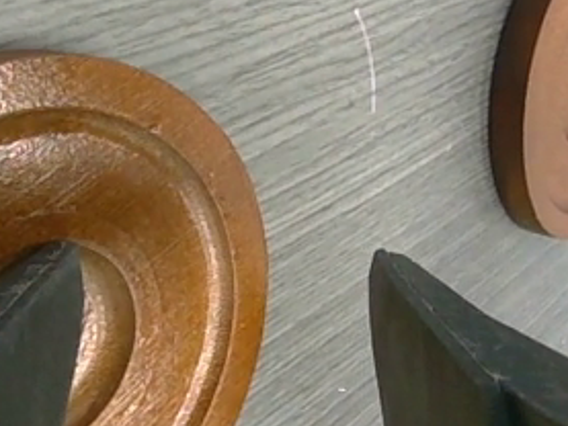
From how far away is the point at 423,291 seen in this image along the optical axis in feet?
0.388

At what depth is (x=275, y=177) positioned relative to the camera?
194 millimetres

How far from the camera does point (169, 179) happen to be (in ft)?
0.513

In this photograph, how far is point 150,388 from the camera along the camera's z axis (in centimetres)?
16.8

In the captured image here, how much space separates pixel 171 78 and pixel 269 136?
3.4 centimetres

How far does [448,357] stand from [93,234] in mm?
75

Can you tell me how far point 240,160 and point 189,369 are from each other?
4.6cm

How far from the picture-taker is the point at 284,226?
7.87 inches

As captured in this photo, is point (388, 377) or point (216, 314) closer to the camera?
point (388, 377)

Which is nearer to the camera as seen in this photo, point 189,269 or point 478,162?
point 189,269

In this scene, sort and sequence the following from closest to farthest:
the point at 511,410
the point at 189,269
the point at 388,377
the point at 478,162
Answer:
the point at 511,410
the point at 388,377
the point at 189,269
the point at 478,162

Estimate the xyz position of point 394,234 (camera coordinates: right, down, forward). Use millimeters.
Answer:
(32, 6, 238)

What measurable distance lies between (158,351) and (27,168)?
2.08 inches

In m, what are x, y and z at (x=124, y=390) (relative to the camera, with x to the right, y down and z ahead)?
(-0.032, 0.036, 0.163)

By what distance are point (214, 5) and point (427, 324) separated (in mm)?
92

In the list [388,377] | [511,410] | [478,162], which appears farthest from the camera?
[478,162]

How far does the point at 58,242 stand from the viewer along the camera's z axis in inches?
5.49

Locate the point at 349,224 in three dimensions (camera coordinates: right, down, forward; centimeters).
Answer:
(1.7, 0.3, 22.0)

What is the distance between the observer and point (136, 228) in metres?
0.153

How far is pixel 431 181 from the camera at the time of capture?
0.246 meters

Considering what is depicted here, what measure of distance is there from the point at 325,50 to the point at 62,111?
0.082 m

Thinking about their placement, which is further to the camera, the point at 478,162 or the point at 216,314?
the point at 478,162

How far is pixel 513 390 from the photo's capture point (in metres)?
0.083
